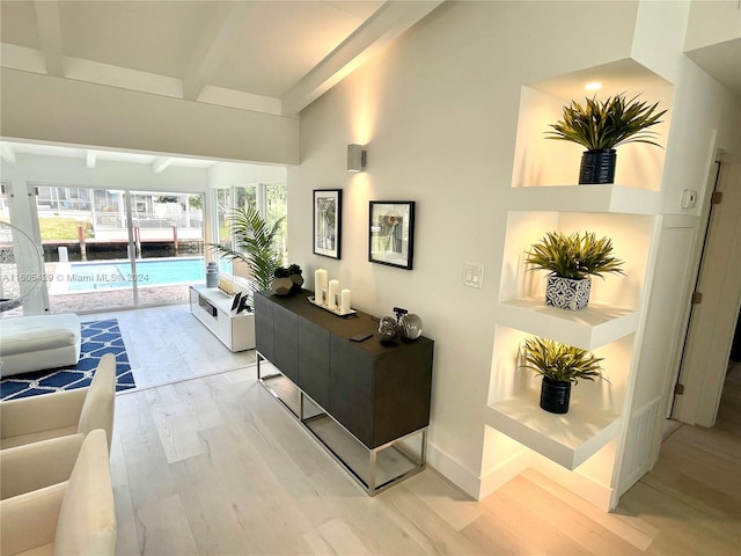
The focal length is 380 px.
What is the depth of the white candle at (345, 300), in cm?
296.3
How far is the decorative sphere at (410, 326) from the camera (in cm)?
243.9
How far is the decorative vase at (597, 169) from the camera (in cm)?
178.7
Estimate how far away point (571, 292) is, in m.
2.03
